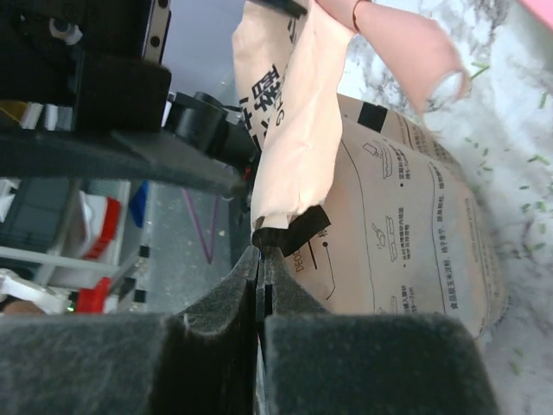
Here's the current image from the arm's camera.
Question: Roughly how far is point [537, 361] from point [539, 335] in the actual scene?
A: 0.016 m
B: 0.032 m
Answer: A

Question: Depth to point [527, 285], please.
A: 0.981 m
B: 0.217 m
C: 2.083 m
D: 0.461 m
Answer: B

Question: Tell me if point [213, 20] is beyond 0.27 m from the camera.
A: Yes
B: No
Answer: A

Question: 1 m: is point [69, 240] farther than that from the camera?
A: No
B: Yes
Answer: B

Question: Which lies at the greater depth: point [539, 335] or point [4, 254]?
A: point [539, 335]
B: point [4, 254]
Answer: B

